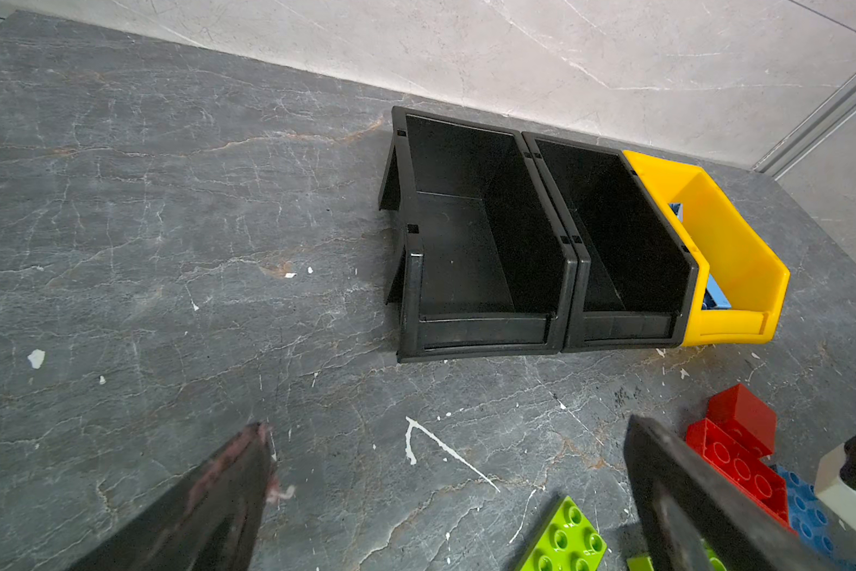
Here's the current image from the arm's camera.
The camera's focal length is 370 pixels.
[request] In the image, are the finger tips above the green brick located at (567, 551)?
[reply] yes
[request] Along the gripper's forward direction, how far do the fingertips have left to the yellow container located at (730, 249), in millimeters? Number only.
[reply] 271
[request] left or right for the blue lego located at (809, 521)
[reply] right
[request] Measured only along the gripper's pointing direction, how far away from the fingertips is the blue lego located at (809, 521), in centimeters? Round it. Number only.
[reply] 8
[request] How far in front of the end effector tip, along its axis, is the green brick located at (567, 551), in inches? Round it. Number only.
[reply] 2
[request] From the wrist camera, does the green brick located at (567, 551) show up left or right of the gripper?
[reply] right
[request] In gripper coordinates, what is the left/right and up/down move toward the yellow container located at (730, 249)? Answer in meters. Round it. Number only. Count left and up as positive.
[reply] [-0.29, -0.09]
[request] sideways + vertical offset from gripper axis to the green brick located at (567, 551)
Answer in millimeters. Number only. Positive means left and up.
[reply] [-66, -152]
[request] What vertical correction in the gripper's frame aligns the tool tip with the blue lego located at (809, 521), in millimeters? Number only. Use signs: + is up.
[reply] -193
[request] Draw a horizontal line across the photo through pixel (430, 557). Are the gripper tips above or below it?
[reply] above
